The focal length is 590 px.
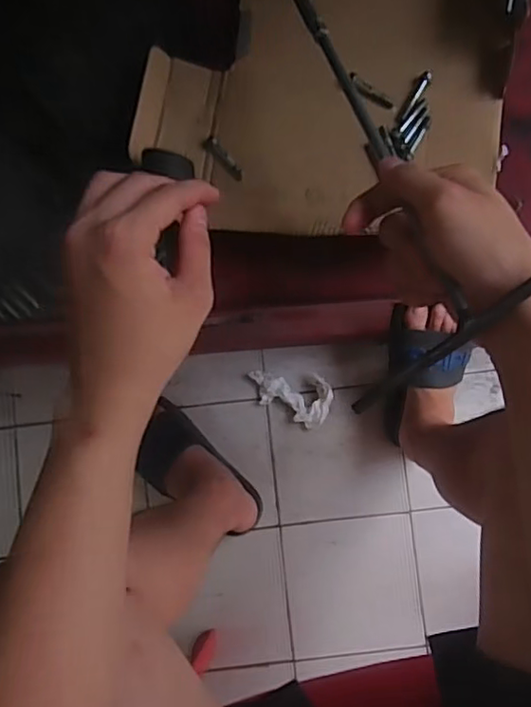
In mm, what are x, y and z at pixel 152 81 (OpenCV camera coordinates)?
(-80, -197, 469)

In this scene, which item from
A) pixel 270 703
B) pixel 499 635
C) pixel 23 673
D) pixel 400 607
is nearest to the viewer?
pixel 23 673

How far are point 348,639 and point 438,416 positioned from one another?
0.359 m

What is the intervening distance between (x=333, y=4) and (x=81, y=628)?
46.3cm

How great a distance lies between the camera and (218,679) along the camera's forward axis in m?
0.808

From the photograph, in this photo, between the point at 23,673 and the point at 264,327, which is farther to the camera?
the point at 264,327

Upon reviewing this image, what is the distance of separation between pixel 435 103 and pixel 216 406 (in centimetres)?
55.5

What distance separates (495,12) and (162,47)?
25.1cm

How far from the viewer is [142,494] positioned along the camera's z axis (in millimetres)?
892

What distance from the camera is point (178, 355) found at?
13.52 inches

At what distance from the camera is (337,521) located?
864 mm

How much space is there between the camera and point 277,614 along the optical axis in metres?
0.840

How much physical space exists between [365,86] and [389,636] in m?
0.708

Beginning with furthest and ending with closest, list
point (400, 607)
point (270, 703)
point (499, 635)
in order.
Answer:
point (400, 607)
point (270, 703)
point (499, 635)

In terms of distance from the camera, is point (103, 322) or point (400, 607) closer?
point (103, 322)

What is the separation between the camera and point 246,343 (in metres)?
0.868

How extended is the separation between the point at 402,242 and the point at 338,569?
643 millimetres

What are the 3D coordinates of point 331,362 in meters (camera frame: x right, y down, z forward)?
(0.104, 0.016, 0.906)

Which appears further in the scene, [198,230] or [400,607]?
[400,607]

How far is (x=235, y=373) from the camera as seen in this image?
90.0cm

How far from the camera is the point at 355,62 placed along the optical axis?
1.546ft

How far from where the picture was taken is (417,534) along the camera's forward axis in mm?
830

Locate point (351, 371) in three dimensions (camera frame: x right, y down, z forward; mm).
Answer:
(133, 30, 892)
